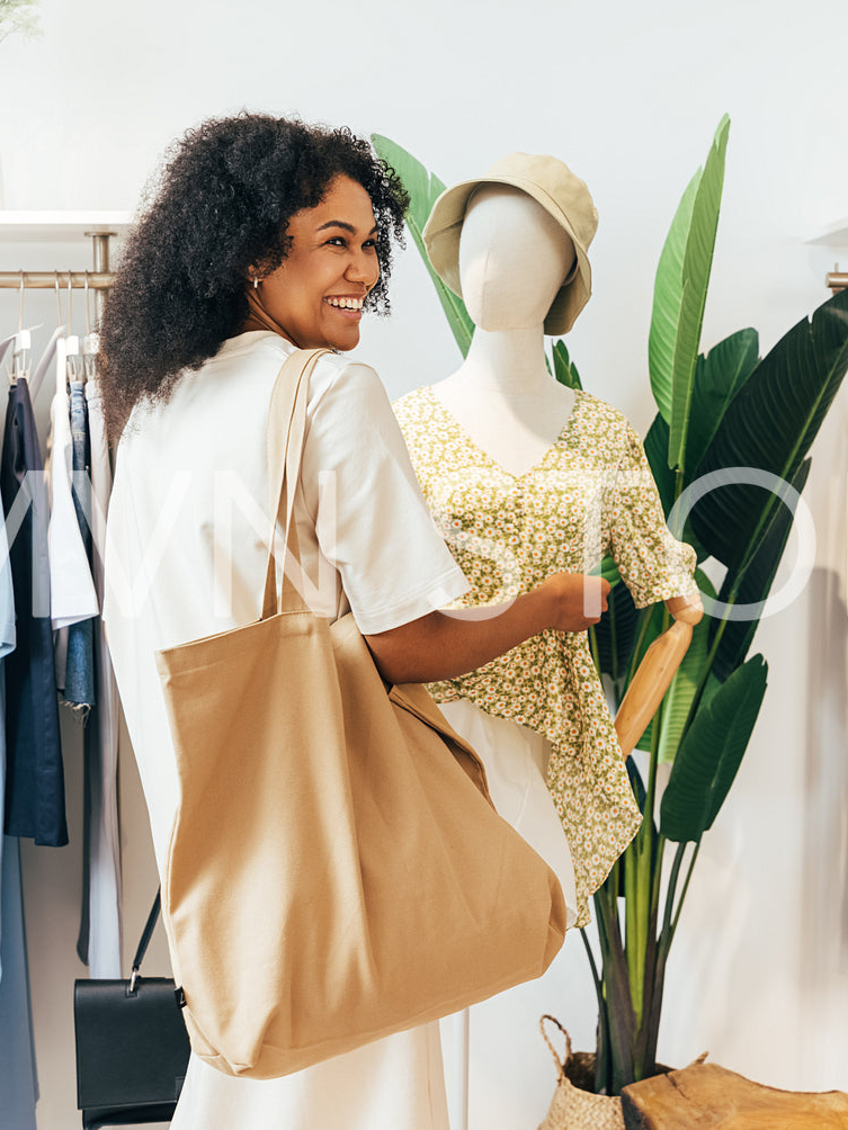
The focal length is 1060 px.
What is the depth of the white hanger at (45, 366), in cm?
180.9
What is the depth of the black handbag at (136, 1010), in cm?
145.0
